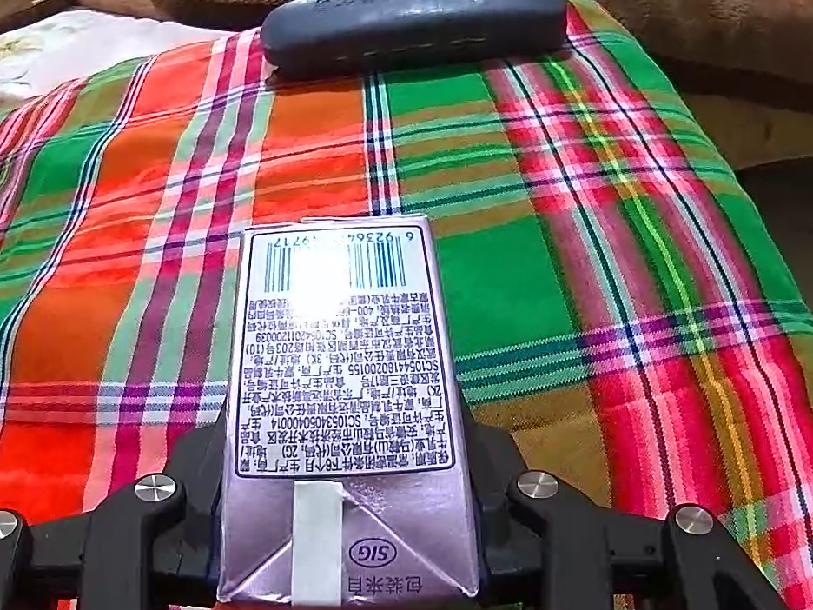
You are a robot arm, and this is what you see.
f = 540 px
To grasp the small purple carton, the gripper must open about 0.036m.
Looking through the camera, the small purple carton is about 0.070m away.
